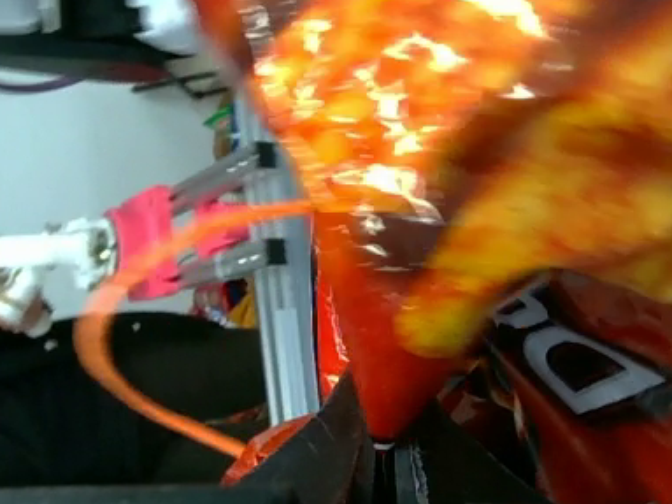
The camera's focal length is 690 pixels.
- Can you tell how far point <265, 345> is from the camera (centimeters)? Round it. Tell me briefly.
- Estimated at 82 centimeters.
- Which is further off, point <362, 227> or point <34, 27>? Tell me briefly.
- Point <34, 27> is more distant.
- Find the distance between point <127, 155> and the camera. Measure in centimeters. Round it. Tell me briefly.
- Close to 213 centimeters.
- point <227, 394> or point <411, 459> nearer to camera
Tell me briefly.
- Looks like point <411, 459>.
- How far off is point <120, 143> from whoever took this picture (centimeters)? Round it. Tell me briefly.
- Depth: 213 centimeters.
